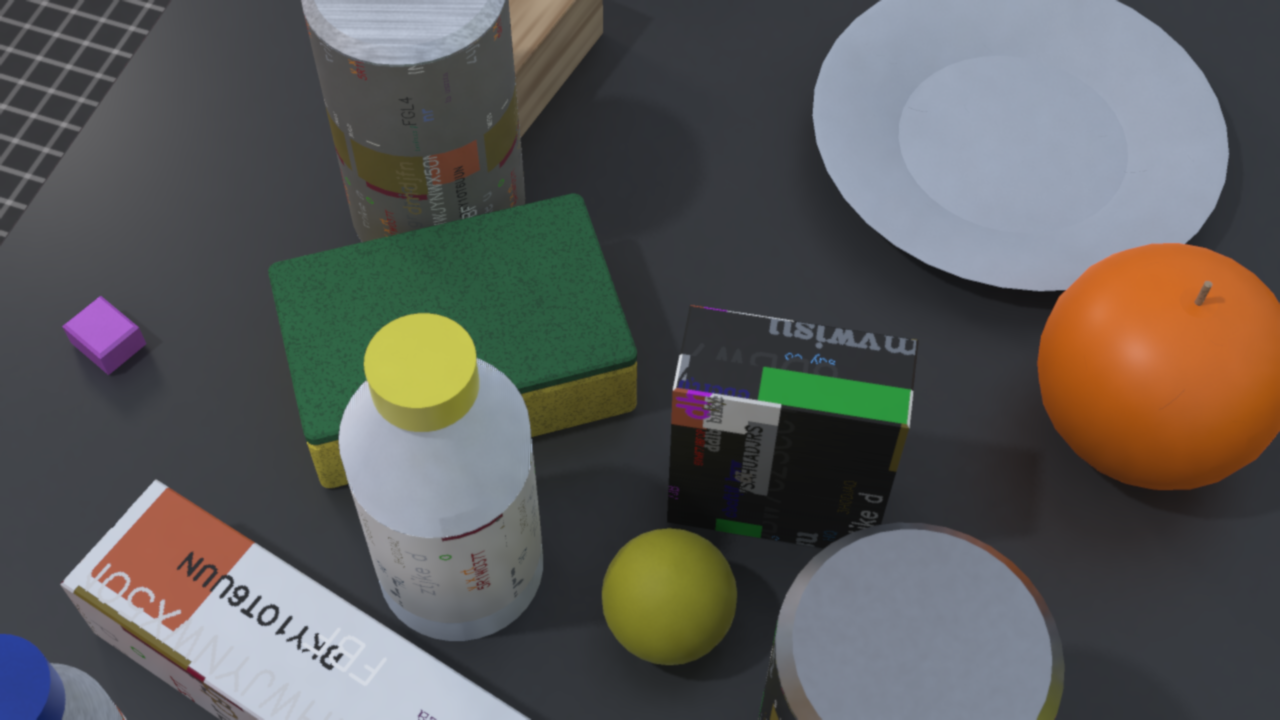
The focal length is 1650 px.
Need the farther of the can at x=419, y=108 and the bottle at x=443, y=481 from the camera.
the can
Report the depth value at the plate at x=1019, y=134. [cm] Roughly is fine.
65 centimeters
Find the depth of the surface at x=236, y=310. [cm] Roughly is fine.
61 centimeters
